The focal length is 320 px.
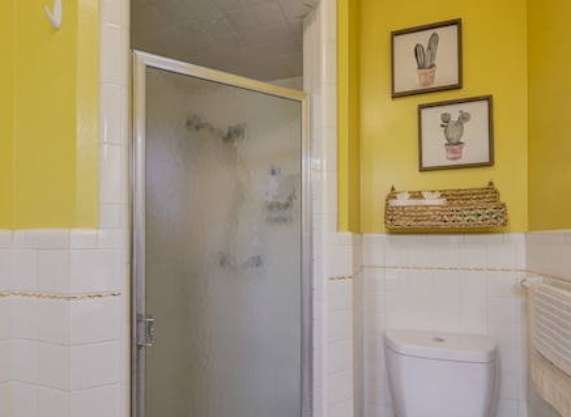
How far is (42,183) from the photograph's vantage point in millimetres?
1013

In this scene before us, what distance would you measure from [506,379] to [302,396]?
0.92 m

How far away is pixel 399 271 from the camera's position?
150cm

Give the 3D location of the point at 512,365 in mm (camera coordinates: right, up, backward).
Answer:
(1021, -702, -1266)

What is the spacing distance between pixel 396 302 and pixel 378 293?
3.8 inches

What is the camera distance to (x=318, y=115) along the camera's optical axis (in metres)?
1.26

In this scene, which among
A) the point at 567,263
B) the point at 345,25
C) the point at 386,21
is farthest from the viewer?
the point at 386,21

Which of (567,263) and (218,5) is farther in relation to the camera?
(218,5)

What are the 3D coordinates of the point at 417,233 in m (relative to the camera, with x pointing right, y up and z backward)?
(0.65, -0.12, -1.48)

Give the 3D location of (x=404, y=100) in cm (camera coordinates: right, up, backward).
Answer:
(60, 53, -154)

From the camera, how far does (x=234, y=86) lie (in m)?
1.22

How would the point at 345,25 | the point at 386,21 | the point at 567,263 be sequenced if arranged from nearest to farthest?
1. the point at 567,263
2. the point at 345,25
3. the point at 386,21

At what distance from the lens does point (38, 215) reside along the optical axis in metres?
1.01

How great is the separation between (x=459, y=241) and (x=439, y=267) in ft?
0.50

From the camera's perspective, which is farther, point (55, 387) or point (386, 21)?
point (386, 21)

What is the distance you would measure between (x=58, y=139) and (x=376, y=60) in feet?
4.47

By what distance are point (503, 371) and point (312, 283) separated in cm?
98

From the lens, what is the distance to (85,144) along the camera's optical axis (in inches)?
38.4

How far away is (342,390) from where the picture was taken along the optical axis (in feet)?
3.84

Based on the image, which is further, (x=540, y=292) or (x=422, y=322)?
(x=422, y=322)

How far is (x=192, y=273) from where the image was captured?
1128 mm

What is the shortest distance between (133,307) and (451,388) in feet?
3.91

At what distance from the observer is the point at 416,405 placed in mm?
1219
